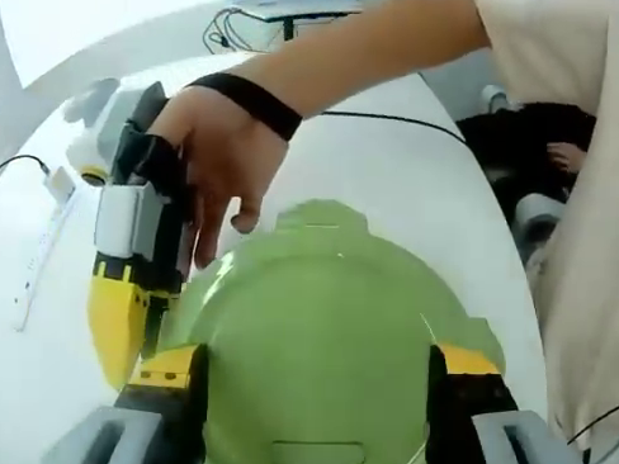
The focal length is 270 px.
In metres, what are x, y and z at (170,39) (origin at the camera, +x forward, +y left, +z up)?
(0.744, 0.542, 0.759)

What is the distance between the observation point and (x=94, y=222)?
0.25m

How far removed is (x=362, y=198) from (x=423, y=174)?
89mm

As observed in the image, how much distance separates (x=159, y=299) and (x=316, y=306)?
0.10 m

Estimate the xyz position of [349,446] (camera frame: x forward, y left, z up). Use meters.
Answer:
(0.088, -0.017, -0.093)

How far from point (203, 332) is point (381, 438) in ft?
0.31

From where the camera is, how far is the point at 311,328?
0.11 m

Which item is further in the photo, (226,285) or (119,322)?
(226,285)

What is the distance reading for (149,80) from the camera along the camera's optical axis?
525 mm

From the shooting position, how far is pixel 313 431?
3.66 inches

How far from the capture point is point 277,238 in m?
0.13

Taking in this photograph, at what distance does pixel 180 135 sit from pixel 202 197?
5.1 centimetres

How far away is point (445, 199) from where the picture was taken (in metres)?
0.27

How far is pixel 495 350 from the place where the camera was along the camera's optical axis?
0.10m

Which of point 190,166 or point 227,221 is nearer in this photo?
point 190,166

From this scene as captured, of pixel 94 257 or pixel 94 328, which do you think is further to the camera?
pixel 94 257

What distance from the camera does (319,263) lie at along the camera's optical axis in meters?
0.12

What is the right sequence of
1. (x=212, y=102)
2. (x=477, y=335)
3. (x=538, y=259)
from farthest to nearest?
1. (x=538, y=259)
2. (x=212, y=102)
3. (x=477, y=335)

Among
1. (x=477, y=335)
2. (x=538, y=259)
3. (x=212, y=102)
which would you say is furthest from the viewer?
(x=538, y=259)

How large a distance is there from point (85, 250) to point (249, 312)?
0.26m

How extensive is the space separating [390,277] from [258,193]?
109 mm

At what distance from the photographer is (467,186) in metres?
0.28

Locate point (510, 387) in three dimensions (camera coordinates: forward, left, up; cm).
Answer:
(14.9, -17.0, -12.9)
